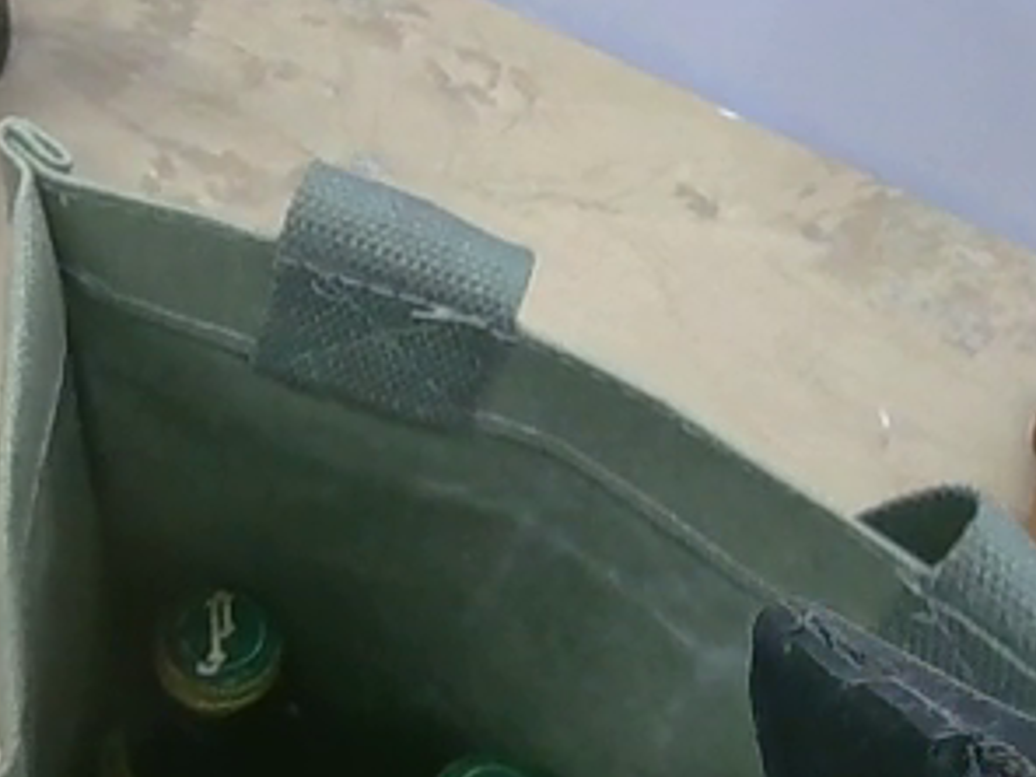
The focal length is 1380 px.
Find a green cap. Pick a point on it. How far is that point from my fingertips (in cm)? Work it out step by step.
Where the fingertips would meet: pixel (341, 630), depth ≈ 15.0 cm
Green cap: pixel (215, 638), depth ≈ 30.3 cm
Forward = object depth - fingertip depth = 30.3 - 15.0 = 15.3 cm
Right of the fingertips ≈ -2.9 cm
Down from the fingertips ≈ 1.8 cm
Straight-line distance = √(forward² + right² + down²) = √(15.3² + (-2.9)² + 1.8²) = 15.7 cm
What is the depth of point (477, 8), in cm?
70.3
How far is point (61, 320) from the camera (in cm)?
22.3
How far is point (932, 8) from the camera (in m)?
0.613
